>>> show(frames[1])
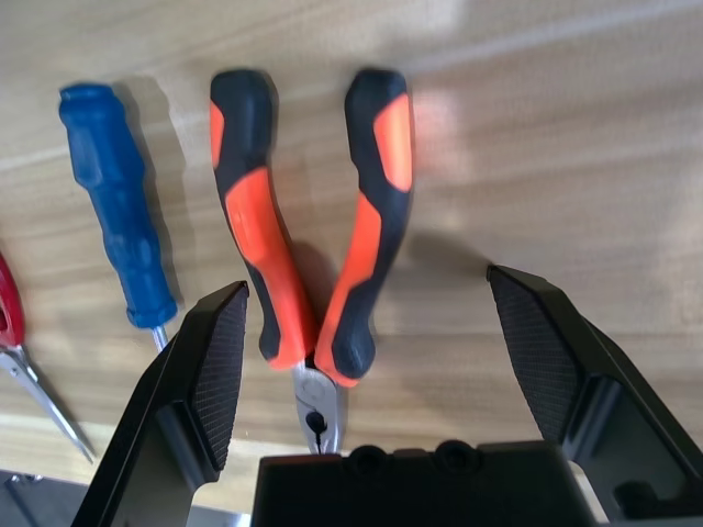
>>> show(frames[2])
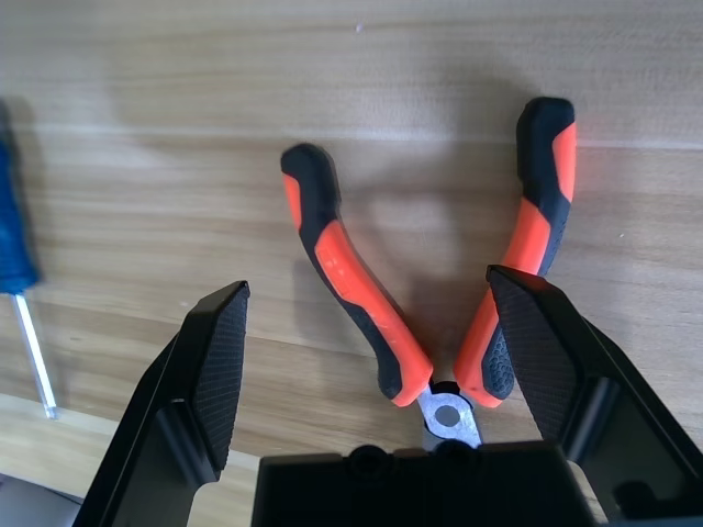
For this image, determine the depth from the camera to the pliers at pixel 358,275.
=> 147 mm
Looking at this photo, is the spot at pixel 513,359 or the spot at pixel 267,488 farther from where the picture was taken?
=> the spot at pixel 513,359
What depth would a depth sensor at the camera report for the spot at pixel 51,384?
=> 230 mm
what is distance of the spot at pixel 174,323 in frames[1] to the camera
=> 191 mm
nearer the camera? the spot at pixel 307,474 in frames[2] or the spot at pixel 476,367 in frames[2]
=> the spot at pixel 307,474 in frames[2]
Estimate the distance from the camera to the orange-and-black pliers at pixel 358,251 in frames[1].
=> 133 mm
